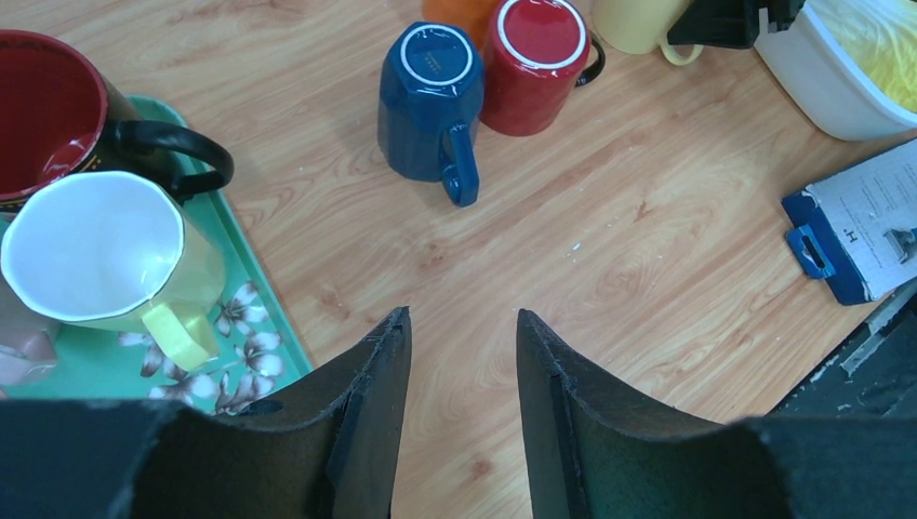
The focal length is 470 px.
### Would you say the dark red mug at [75, 130] is to the right of my fingertips? Answer in JSON.
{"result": false}

### From the camera's perspective, does the green tray at [113, 367] sit right or left of the hand? Answer in JSON.
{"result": "left"}

### In image coordinates, must the dark red mug at [75, 130] move up or down to reach the green tray at [113, 367]? Answer in JSON.
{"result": "down"}

